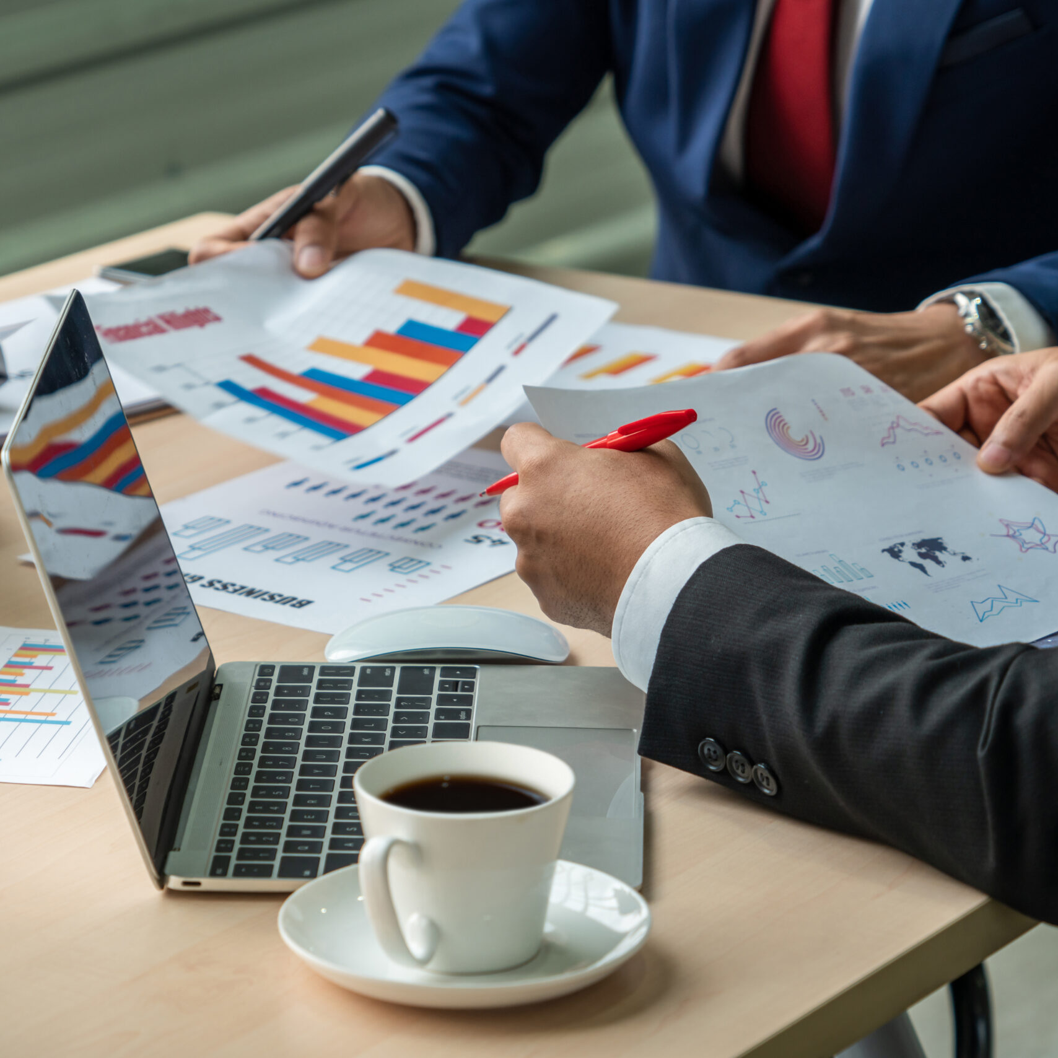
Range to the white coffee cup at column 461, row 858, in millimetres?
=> It's roughly 703 mm from the lens.
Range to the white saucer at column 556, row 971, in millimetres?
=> It's roughly 724 mm from the lens.
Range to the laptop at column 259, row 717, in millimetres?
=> It's roughly 895 mm from the lens.
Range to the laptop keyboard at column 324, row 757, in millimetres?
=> It's roughly 861 mm from the lens.
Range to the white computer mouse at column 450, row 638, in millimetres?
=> It's roughly 945 mm from the lens.
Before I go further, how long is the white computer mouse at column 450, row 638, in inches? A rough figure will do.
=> It comes to about 4 in.
